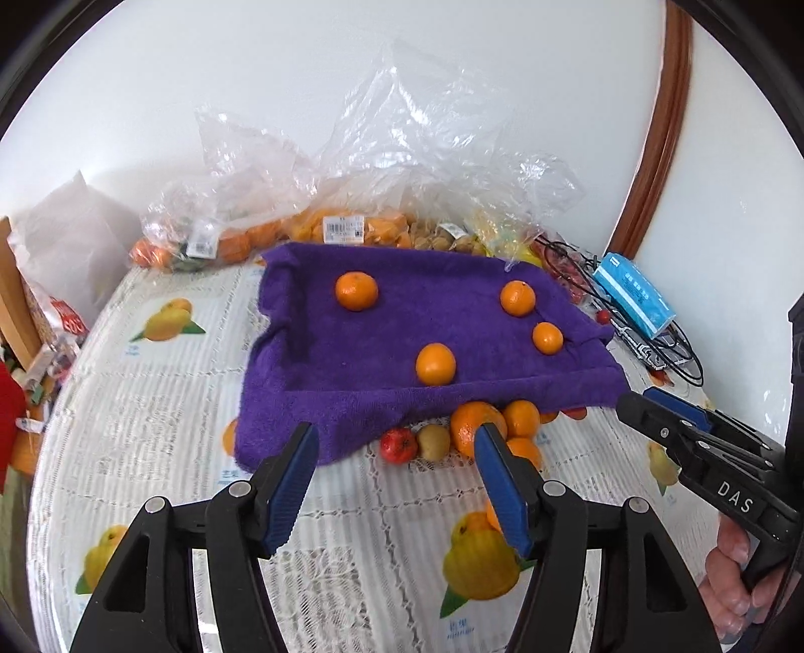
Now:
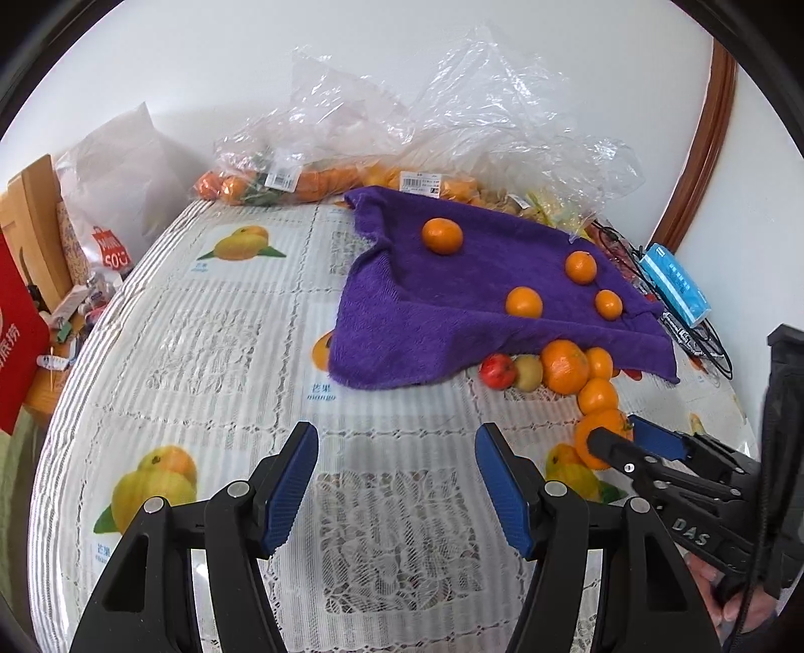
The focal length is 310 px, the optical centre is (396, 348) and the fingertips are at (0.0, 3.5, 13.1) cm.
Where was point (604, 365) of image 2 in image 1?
[526, 422]
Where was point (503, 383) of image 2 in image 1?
[402, 459]
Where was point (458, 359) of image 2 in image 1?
[350, 442]
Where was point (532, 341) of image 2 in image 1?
[438, 408]
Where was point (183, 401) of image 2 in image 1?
[124, 486]
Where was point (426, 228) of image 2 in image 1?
[339, 285]
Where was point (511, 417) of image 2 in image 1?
[414, 490]
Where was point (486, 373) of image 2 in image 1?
[384, 450]
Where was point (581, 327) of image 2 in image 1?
[500, 384]
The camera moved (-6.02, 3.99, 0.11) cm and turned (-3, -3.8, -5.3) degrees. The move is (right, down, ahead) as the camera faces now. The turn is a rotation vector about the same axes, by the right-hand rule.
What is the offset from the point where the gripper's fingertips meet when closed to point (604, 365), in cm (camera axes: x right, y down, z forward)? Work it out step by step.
Match in image 1: (526, 422)
Lens distortion: too large to triangulate
Estimated depth ≈ 20.9 cm
Right of the camera ≈ 16.8 cm
Down from the camera ≈ 1.3 cm
From the fingertips = (right, down, depth) − fingertips = (16.8, 1.3, 20.9) − (0.0, 3.5, 13.1) = (16.8, -2.2, 7.8) cm
Would closing now pinch that exact spot? no
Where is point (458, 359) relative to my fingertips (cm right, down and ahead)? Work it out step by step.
Match in image 1: (350, 442)
Lens distortion: small
Without the rotation = (350, 442) rotated by (3, 3.8, 5.3) degrees = (364, 420)
Parallax in x = 364 − 458 = -94 px
Pixels from centre = 364 − 396 = -32 px
Depth = (focal length × move right − pixels from centre × move ahead) / parallax = (310 × (-6.02) − (-32) × 0.11) / (-94) = (-1866.2 − (-3.52)) / (-94) = -1862.68 / (-94) = 19.8 cm
Right of the camera = (x − centre x) × depth / focal length = (458 − 396) × 19.8 / 310 = 4.0 cm
Down from the camera = (y − centre y) × depth / focal length = (359 − 348) × 19.8 / 310 = 0.7 cm
From the fingertips = (right, down, depth) − fingertips = (4.0, 0.7, 19.8) − (0.0, 3.5, 13.1) = (4.0, -2.8, 6.7) cm
Would closing now pinch that exact spot? no
